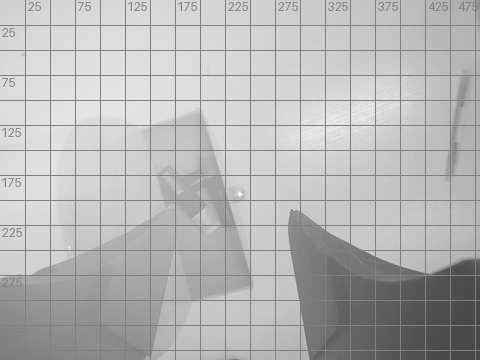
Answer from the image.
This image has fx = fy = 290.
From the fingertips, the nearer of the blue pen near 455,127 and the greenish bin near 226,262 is the greenish bin.
